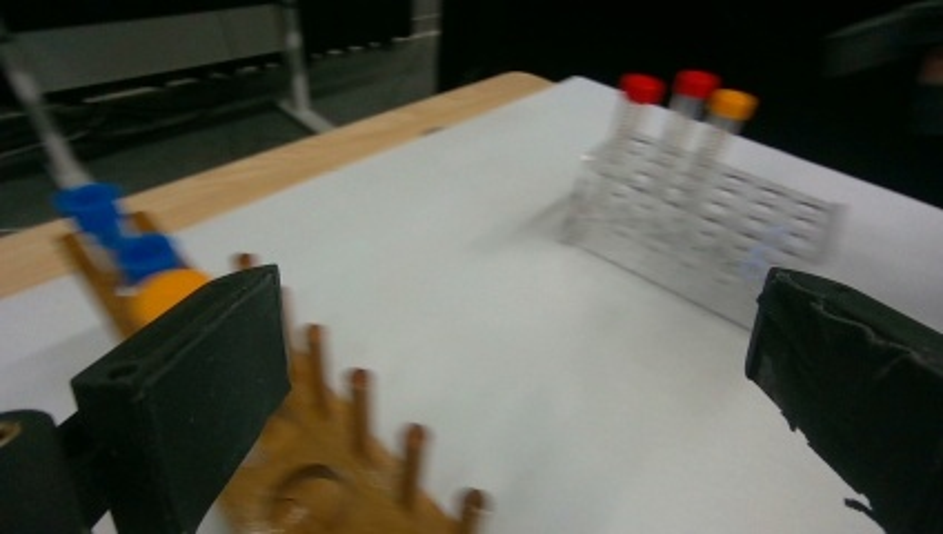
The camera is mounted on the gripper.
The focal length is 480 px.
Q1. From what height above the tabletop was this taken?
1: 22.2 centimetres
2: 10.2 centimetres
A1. 1

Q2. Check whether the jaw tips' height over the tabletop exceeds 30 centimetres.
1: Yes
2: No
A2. 2

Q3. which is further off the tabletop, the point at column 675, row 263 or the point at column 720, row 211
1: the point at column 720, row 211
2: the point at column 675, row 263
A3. 1

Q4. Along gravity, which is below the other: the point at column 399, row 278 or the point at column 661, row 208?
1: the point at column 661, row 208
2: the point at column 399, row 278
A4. 2

